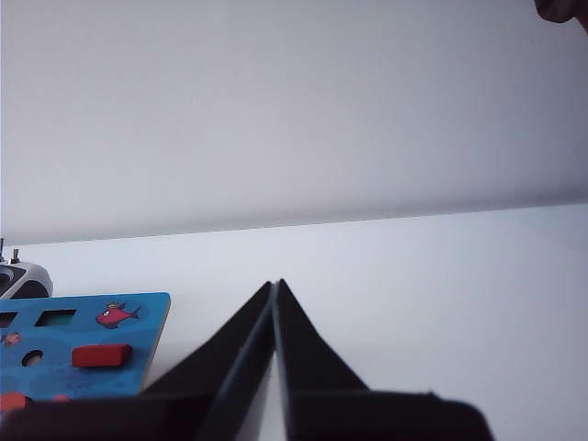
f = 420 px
> Checking: how far is the point at (89, 33) from my camera right now in mm? Just the number.
528
> Is the point at (256, 49) nearer than 200 millimeters to the camera or not?
nope
> Depth-wise, the point at (115, 43) or the point at (186, 211): which comes first?
point at (115, 43)
> Please give distance of the point at (115, 43) from the point at (387, 115). [mm] Just the number.
359
> Estimate how far from the lens the point at (298, 189) is. [mm] Just the number.
595
> I need the actual distance from the point at (256, 49) to the point at (344, 212), not the on-screen one. [mm] Just the number.
249
> distance camera the point at (387, 115)
[mm] Just the number.
552
